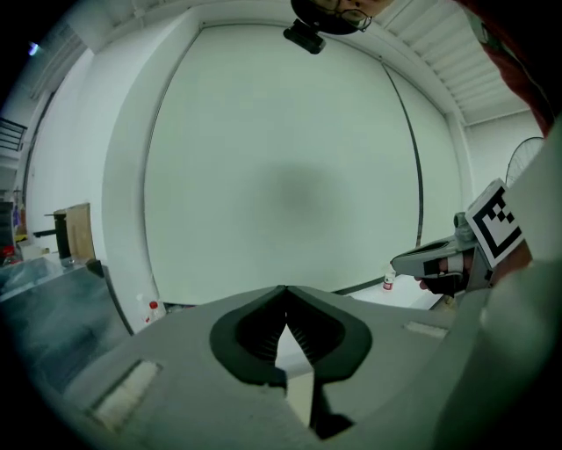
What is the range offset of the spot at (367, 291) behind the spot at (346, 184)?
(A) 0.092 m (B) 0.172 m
(B) 0.172 m
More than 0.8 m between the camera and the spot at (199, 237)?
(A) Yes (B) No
(B) No
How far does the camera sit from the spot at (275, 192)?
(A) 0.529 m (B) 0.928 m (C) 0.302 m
(A) 0.529 m
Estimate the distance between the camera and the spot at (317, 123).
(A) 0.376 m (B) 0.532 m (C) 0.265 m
(B) 0.532 m
